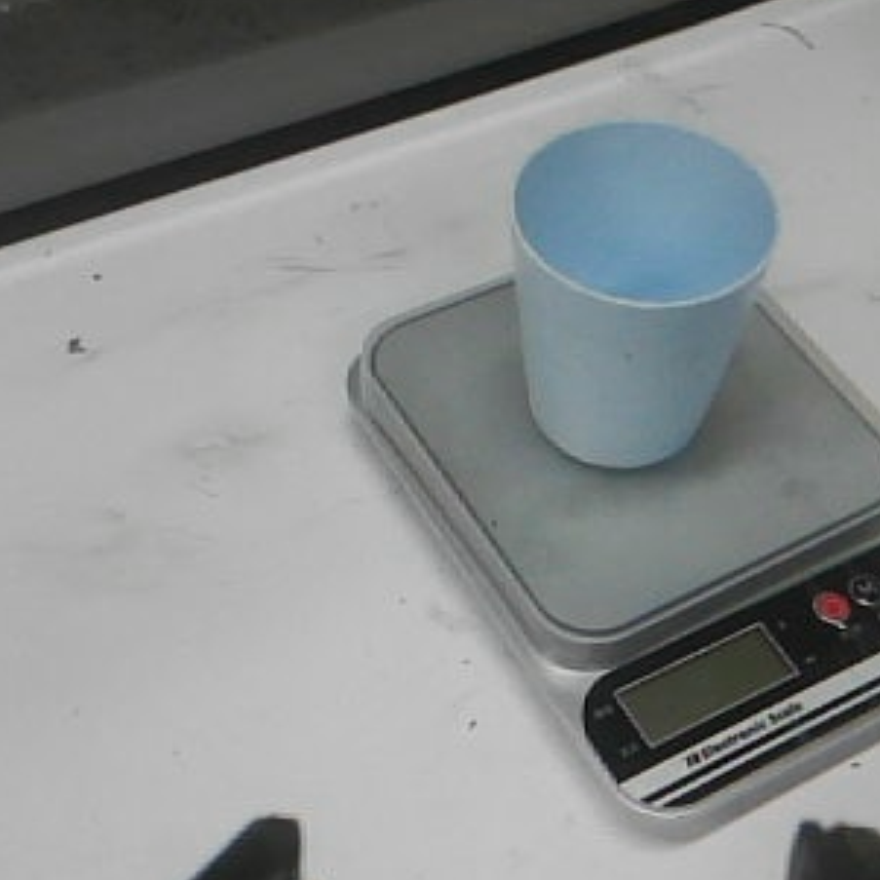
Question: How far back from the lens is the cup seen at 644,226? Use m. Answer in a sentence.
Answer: The z-distance from the camera to the cup seen at 644,226 is 0.434 m.

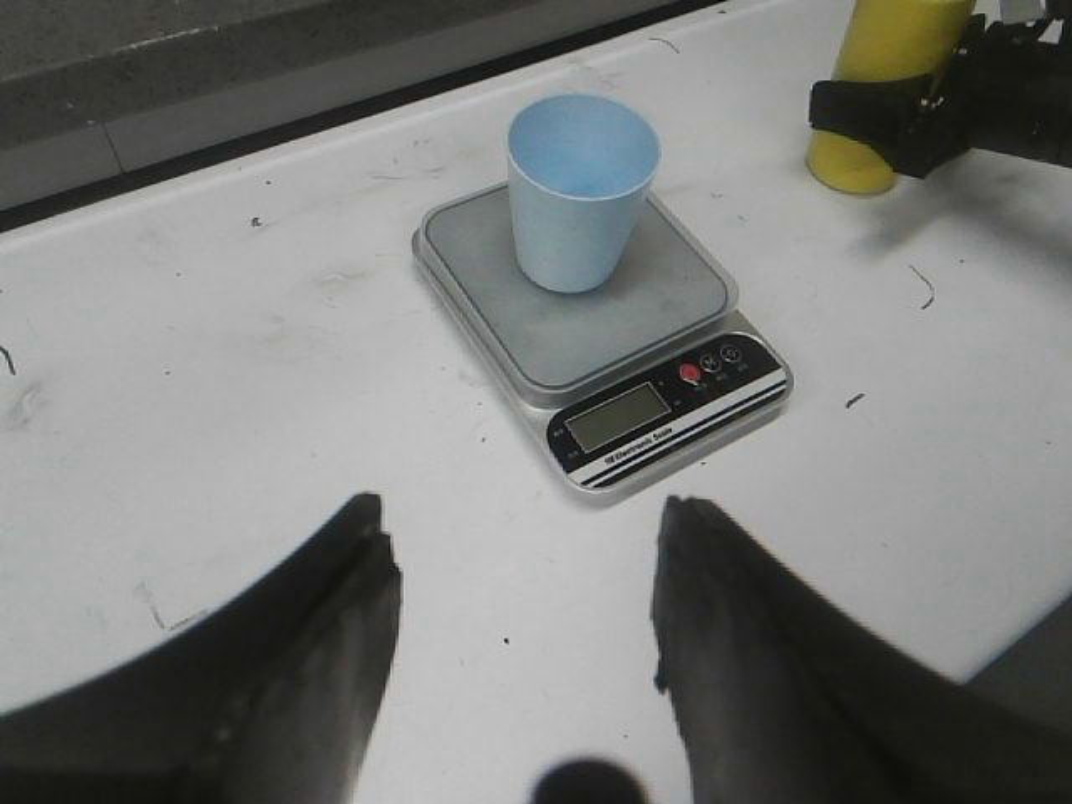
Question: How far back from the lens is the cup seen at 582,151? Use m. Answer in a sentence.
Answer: The z-distance from the camera to the cup seen at 582,151 is 0.433 m.

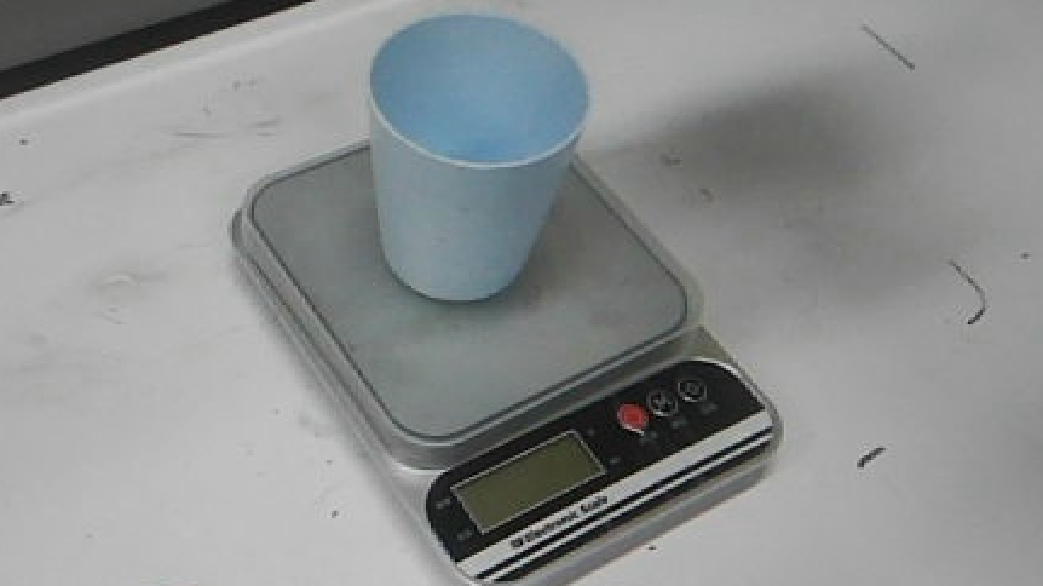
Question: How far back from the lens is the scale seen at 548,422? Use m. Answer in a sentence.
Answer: The z-distance from the camera to the scale seen at 548,422 is 0.436 m.

